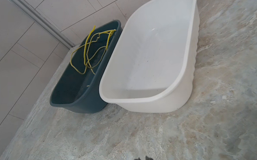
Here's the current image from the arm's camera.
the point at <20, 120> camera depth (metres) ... 0.652
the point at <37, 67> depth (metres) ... 0.710
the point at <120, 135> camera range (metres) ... 0.265
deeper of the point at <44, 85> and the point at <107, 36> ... point at <44, 85>
